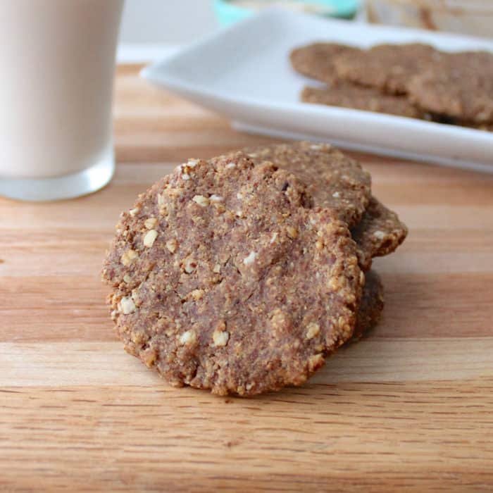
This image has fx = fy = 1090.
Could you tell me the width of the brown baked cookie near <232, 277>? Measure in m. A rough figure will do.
around 0.07 m
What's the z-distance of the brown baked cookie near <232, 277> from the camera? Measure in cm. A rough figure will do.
around 31 cm
